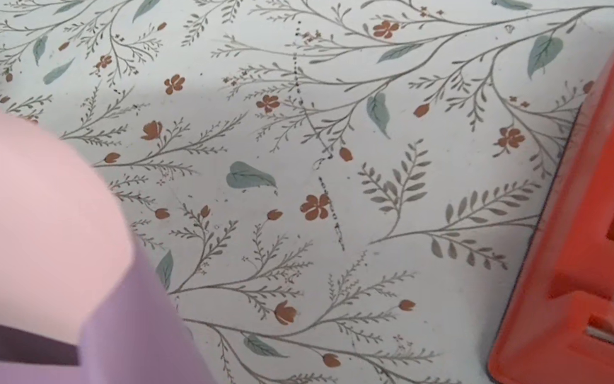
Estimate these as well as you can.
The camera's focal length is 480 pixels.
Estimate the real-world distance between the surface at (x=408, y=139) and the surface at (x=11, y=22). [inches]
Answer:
14.2 in
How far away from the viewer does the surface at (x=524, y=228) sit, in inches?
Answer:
10.2 in
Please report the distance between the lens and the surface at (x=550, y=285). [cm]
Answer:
19.6 cm
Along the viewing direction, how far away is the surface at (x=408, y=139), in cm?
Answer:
29.4 cm
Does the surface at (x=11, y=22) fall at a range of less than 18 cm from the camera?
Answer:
No
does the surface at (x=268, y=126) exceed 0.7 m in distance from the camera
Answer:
No
